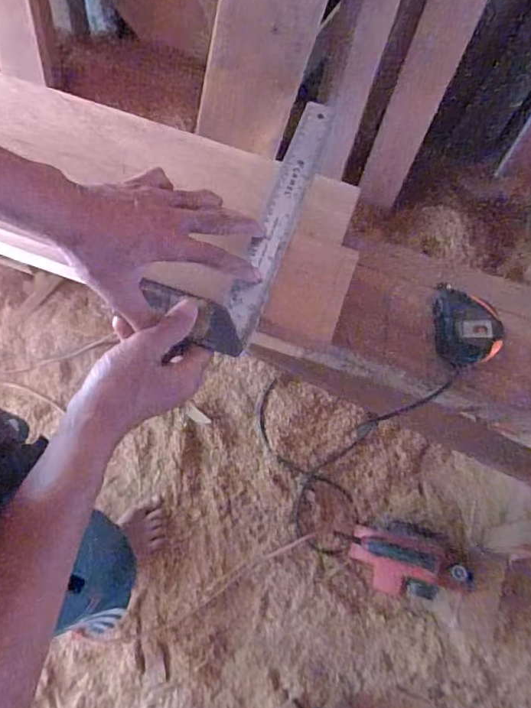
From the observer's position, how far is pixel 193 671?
1099 mm

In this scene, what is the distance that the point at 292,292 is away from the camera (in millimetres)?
479

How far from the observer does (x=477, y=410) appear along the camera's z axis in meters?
0.591

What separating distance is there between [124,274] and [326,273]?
7.25 inches

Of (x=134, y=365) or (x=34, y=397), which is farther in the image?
(x=34, y=397)

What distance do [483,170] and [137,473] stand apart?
3.621ft

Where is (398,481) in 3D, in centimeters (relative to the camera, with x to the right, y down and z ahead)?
(30.1, 28.9, 122.4)

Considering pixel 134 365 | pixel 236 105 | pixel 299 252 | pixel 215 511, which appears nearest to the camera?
pixel 134 365

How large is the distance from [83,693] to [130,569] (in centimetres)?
45.4

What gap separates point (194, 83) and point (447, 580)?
4.273ft

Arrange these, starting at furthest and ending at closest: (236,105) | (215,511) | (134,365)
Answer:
(215,511) > (236,105) > (134,365)

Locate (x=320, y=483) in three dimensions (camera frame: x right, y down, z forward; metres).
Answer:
(0.126, 0.296, 1.225)

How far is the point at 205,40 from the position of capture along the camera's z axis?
4.203 ft

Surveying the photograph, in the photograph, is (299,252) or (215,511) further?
(215,511)

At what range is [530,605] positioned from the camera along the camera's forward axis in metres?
1.169

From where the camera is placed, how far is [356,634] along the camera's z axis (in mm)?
1145

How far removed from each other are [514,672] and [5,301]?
139.7cm

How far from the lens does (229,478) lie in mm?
1222

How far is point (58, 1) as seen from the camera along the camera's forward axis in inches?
49.18

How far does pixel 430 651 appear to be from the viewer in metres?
1.132

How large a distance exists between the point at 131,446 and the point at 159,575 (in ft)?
0.944

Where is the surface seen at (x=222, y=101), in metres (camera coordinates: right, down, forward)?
(-0.090, -0.524, 1.084)
